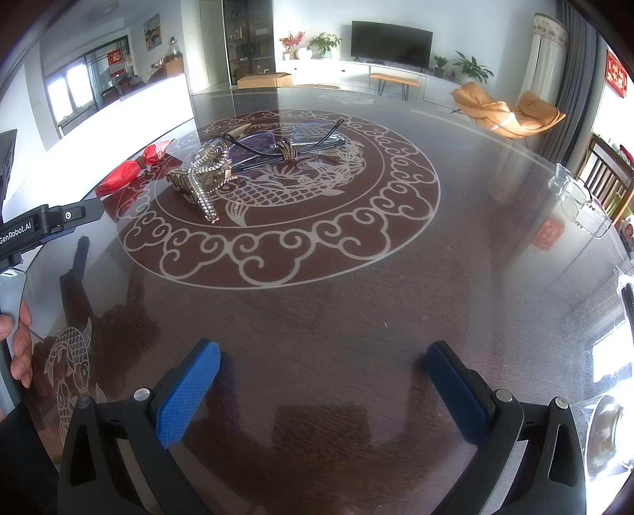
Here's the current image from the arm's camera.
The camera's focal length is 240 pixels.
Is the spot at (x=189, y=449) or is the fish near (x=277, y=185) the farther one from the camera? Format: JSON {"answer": "fish near (x=277, y=185)"}
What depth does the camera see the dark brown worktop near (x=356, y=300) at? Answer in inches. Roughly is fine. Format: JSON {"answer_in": 5}
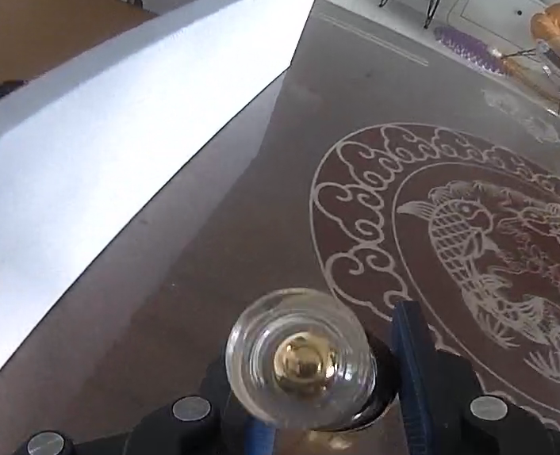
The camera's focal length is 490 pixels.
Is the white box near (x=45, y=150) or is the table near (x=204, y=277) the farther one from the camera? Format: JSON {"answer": "table"}
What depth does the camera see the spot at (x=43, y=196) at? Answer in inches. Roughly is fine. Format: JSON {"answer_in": 6}
